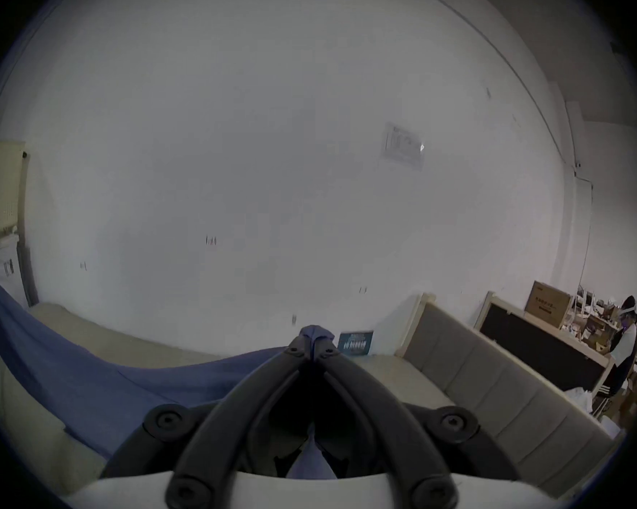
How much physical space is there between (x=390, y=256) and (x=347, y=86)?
715 mm

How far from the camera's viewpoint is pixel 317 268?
76.1 centimetres

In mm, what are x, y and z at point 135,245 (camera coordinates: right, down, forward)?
(-661, -28, 551)

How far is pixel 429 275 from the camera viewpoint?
0.925 meters

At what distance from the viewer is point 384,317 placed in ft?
2.993

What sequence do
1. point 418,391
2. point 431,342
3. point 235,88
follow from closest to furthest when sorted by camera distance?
point 235,88, point 418,391, point 431,342

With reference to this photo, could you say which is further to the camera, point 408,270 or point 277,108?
point 408,270

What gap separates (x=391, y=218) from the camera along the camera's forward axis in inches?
31.19

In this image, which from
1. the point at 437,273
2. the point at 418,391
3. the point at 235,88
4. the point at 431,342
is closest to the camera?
the point at 235,88

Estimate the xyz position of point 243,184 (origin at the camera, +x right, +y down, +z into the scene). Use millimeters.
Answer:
(-245, -228, 617)

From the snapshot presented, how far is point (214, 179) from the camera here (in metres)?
0.586

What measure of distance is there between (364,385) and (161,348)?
91.6cm

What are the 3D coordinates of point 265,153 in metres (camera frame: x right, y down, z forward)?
(-0.175, -0.334, 0.609)

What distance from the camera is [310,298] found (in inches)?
30.87

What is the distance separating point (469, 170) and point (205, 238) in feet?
4.228

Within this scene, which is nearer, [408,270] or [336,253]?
[336,253]

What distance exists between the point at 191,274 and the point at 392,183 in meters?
0.837

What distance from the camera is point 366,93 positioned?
2.076 ft

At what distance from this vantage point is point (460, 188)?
0.863 meters

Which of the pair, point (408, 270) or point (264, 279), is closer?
point (264, 279)

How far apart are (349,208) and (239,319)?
589 millimetres

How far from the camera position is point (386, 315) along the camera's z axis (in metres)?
0.912

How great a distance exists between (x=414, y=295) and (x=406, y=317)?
0.408 feet
